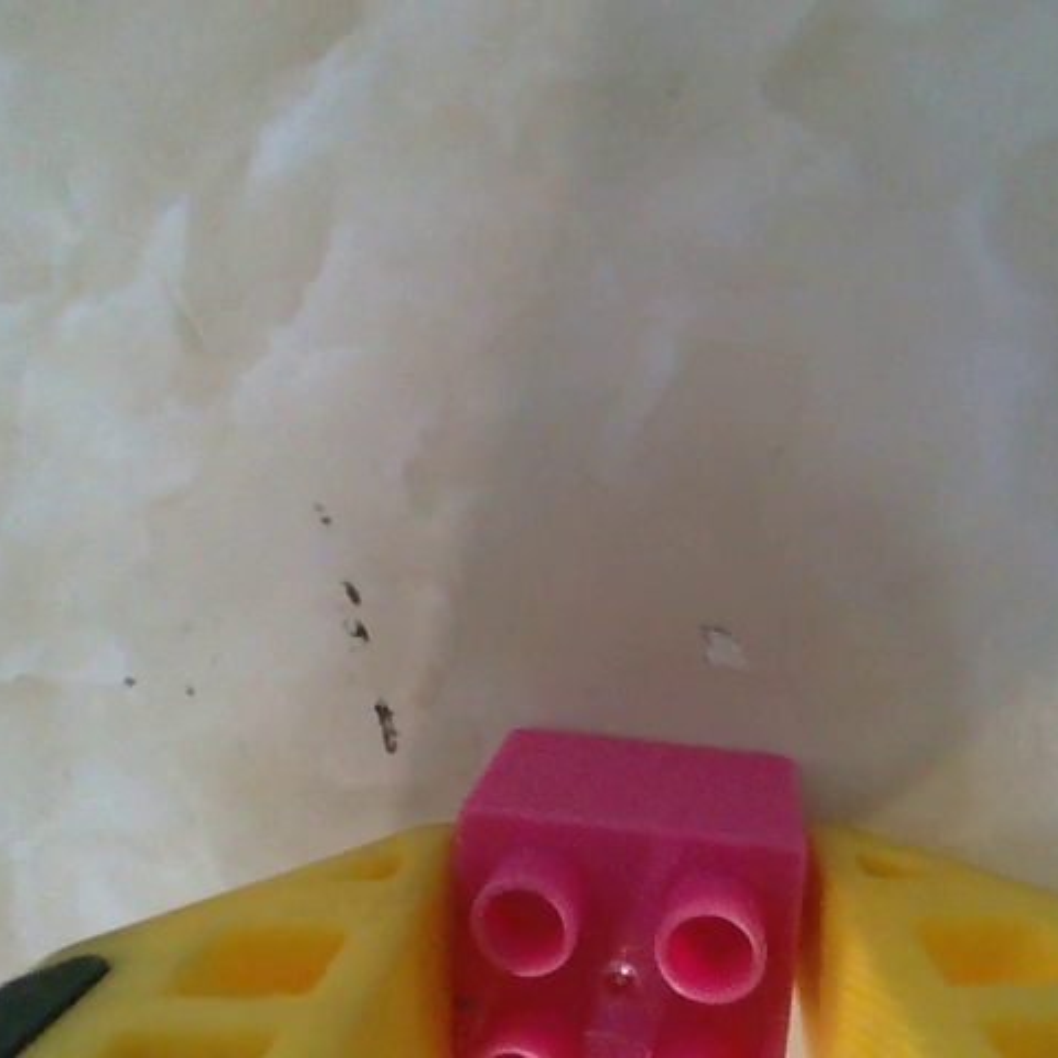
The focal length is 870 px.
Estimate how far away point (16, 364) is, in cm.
10.0
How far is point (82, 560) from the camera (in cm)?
10.3
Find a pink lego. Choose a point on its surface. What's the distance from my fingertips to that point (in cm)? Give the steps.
Where the fingertips would meet: pixel (632, 865), depth ~ 9.3 cm
Pink lego: pixel (633, 871), depth ~ 7.9 cm
Ahead = object depth - fingertip depth = 7.9 - 9.3 = -1.4 cm
Right of the fingertips ~ 0.0 cm
Down from the fingertips ~ -0.5 cm
Distance = sqrt(ahead**2 + right**2 + down**2) = sqrt((-1.4)**2 + 0.0**2 + (-0.5)**2) = 1.5 cm
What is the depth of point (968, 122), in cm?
8.0
